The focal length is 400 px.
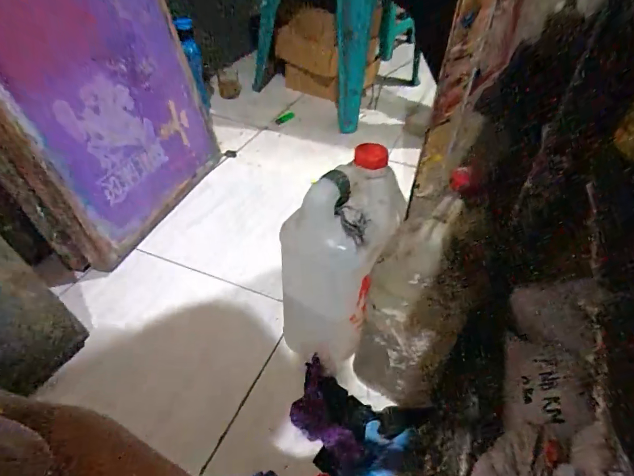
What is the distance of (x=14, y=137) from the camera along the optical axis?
24.58 inches

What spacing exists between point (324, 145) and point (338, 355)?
744 millimetres

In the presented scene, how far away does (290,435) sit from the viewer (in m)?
0.569

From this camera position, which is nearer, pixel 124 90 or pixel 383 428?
pixel 383 428

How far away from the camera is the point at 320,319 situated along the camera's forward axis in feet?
1.930

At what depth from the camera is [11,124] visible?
615 mm

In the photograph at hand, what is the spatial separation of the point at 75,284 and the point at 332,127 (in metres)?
0.832

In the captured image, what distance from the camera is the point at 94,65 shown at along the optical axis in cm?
68.7

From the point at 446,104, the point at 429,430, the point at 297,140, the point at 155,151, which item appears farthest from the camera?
the point at 297,140

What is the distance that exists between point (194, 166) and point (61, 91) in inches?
13.77

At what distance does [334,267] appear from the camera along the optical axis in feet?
1.664

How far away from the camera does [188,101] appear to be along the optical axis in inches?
37.67

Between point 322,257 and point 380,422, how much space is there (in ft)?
0.821

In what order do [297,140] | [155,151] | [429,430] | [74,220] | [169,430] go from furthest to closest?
[297,140] > [155,151] > [74,220] > [169,430] > [429,430]

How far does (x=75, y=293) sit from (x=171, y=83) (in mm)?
481

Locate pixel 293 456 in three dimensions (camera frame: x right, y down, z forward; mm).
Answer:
(-30, 296, 552)

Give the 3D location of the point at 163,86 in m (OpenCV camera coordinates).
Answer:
(-0.326, -0.323, 0.883)

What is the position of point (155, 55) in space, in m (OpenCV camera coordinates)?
(-0.325, -0.369, 0.837)

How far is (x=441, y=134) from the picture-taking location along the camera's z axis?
0.700 meters

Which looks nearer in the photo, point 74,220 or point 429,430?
point 429,430

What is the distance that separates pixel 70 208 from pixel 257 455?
0.505 metres

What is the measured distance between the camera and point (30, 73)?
65.9cm

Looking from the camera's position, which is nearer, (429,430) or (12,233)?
(429,430)
